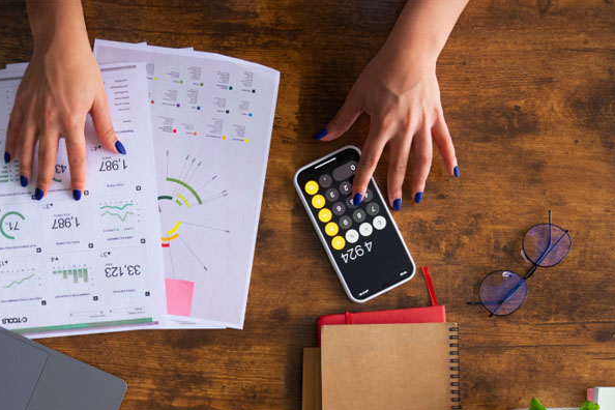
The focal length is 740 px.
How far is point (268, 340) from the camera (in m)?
0.831
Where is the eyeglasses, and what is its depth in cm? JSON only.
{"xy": [515, 285], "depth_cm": 83.3}
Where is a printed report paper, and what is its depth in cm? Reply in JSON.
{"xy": [61, 230], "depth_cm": 82.4}
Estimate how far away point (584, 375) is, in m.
0.840
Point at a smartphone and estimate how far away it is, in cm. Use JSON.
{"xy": [354, 226], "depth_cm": 83.0}
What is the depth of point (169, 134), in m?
0.829
